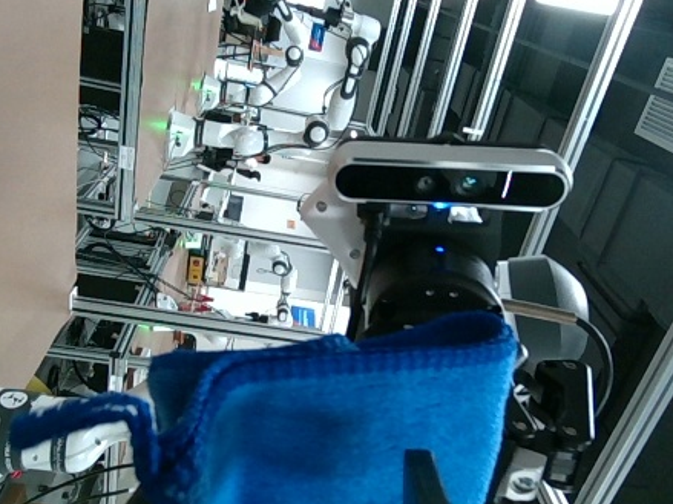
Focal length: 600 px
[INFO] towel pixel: (330,484)
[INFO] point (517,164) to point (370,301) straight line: 8.0 cm
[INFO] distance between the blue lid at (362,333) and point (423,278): not in this picture
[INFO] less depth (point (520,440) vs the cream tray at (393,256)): not visible
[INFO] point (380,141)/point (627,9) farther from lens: point (627,9)
